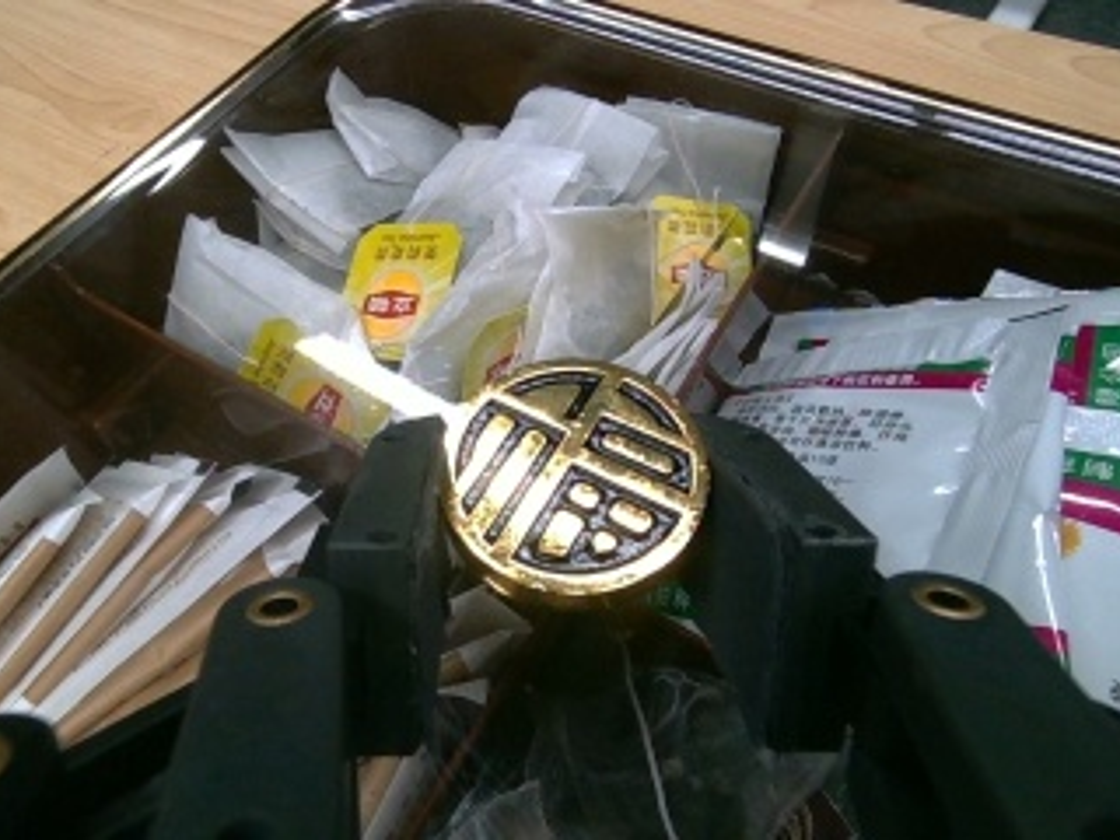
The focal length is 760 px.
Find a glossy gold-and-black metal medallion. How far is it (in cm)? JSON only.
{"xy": [575, 449], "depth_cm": 8.4}
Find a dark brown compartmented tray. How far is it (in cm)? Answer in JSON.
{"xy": [929, 194], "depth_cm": 17.0}
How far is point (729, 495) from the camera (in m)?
0.08
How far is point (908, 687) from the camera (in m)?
0.06
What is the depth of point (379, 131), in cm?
19.4
